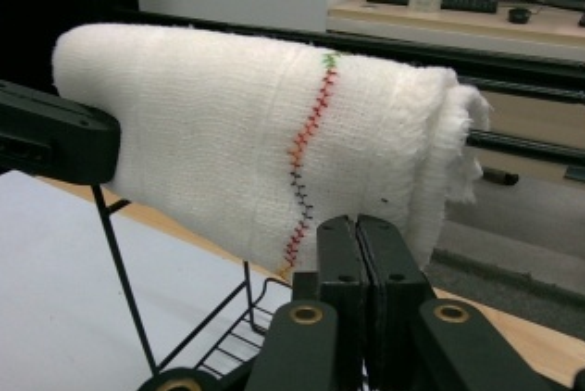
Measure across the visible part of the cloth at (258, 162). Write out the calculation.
Real size: about 7.7 cm
Opposite edges: (244, 260), (277, 41)
Size in pixels = sqrt((277 - 244)^2 + (260 - 41)^2) = 221 px
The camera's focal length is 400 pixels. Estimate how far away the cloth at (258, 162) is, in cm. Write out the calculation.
Distance from the camera = focal length * real size / size in pixels = 400 * 7.7 / 221 = 13.9 cm
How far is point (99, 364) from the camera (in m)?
0.345
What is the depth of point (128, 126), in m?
0.147
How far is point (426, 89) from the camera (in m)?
0.117
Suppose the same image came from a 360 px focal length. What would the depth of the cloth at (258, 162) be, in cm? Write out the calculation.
Distance from the camera = focal length * real size / size in pixels = 360 * 7.7 / 221 = 12.5 cm
